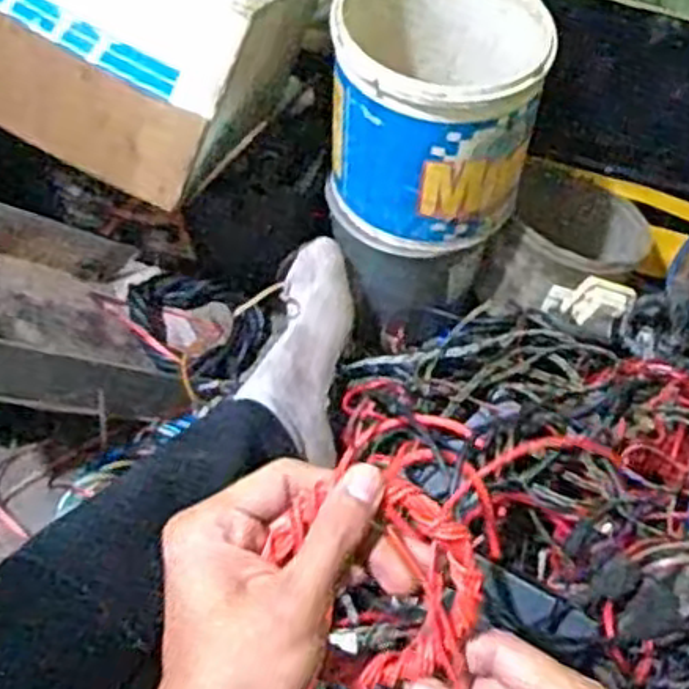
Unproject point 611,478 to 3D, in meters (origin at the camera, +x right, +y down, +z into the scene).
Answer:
(0.222, 0.109, 0.739)

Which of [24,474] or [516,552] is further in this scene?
[24,474]

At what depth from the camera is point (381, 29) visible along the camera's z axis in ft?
2.737

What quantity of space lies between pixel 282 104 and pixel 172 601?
61.5cm

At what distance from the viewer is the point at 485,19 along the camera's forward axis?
810 millimetres

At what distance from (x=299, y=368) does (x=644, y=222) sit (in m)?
0.376

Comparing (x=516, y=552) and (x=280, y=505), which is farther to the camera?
(x=516, y=552)

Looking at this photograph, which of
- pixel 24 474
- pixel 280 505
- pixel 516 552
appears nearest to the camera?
pixel 280 505

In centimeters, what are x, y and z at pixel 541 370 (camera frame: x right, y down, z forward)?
(18.4, 2.2, 82.6)

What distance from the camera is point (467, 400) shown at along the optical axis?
814 millimetres

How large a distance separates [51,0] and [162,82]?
0.316 ft

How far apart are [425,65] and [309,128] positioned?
0.466 ft

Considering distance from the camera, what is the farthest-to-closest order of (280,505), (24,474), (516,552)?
(24,474), (516,552), (280,505)

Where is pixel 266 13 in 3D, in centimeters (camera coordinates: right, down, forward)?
(-5.7, -25.5, 69.5)

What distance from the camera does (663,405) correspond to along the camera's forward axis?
79.6 centimetres

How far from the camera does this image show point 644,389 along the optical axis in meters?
0.812

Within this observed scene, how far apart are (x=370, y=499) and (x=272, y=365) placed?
0.452 meters

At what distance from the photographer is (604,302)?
0.854m

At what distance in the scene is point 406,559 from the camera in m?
0.383

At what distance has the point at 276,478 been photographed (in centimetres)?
38.4

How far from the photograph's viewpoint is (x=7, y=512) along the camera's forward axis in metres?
0.912

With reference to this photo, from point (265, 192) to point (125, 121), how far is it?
24.3 cm
